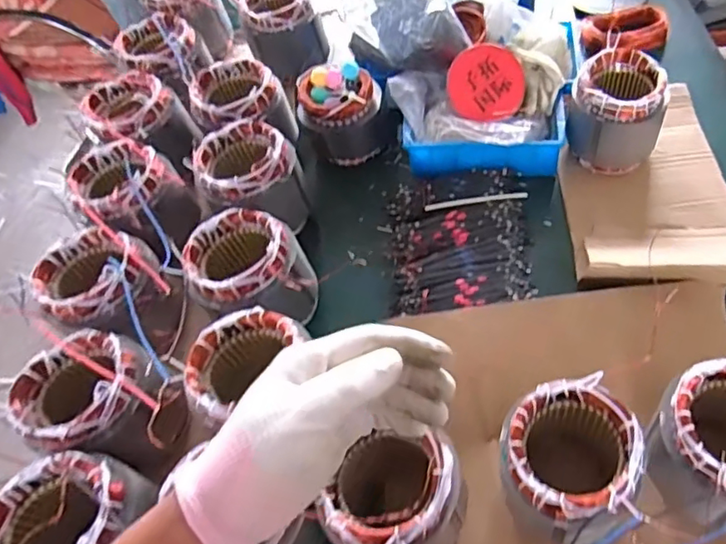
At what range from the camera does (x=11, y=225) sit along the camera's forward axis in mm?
2476

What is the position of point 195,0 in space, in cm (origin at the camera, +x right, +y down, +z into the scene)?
(-34.2, -57.9, 130.2)

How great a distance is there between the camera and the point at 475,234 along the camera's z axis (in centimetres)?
93.0

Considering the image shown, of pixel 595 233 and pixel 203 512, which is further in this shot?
pixel 595 233

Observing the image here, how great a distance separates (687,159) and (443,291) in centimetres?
54.0

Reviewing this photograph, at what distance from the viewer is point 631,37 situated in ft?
3.905

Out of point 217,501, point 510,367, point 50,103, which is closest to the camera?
point 217,501

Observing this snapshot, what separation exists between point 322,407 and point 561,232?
74.2cm

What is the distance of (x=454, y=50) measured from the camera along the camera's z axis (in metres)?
1.046

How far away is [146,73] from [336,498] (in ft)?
2.942

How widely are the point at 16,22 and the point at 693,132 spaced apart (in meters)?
2.111

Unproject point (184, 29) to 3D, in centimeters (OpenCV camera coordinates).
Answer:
(-34.0, -48.2, 121.8)

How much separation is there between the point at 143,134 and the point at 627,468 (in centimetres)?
94.7

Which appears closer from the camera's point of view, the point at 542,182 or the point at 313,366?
the point at 313,366

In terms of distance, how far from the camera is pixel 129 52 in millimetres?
1252

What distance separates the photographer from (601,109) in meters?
0.877

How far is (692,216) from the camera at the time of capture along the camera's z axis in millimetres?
887

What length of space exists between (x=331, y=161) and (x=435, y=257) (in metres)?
0.336

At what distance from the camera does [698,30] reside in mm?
1239

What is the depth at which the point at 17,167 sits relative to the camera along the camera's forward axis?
2.574 meters

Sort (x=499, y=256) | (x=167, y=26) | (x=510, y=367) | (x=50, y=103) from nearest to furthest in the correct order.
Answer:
(x=510, y=367), (x=499, y=256), (x=167, y=26), (x=50, y=103)

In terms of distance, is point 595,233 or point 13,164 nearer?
point 595,233

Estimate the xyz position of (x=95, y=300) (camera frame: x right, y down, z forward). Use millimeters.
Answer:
(-350, 38, 855)
